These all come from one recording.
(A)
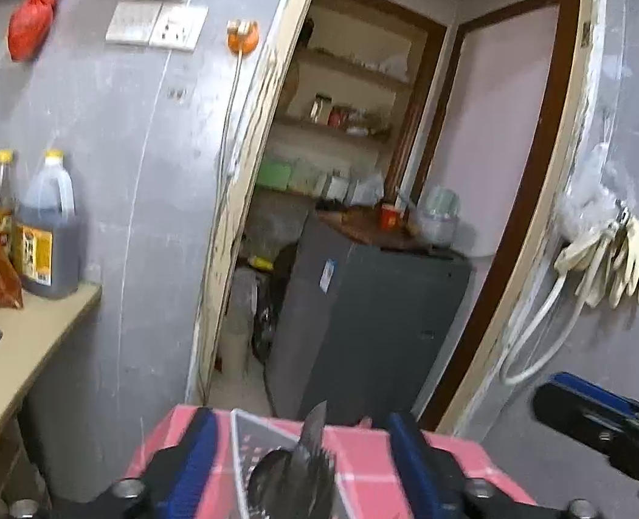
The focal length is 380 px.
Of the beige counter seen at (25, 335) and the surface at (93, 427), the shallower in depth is the beige counter seen at (25, 335).
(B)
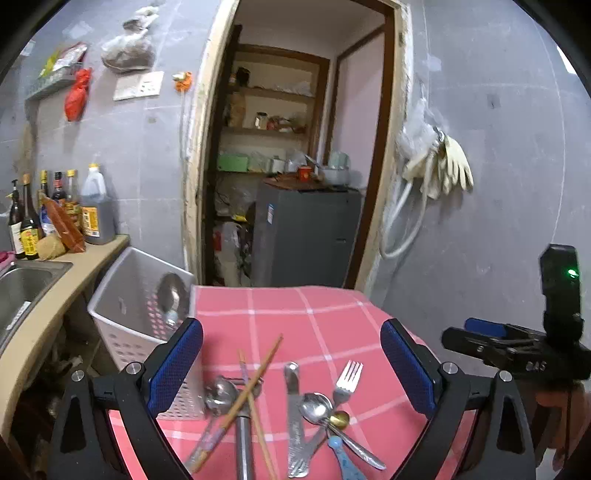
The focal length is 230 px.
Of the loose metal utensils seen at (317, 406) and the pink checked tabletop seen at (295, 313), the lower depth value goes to the loose metal utensils.
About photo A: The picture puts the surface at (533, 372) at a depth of 32 in.
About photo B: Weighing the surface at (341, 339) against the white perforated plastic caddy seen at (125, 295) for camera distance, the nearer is the white perforated plastic caddy seen at (125, 295).
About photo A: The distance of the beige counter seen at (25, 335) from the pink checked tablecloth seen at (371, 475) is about 20 in.
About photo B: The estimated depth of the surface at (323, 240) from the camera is 49 in.
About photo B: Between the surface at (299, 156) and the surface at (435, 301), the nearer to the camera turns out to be the surface at (435, 301).
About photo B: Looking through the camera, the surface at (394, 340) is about 4 in away.
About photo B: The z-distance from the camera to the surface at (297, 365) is 11 in.
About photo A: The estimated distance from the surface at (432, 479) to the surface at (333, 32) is 84 in.
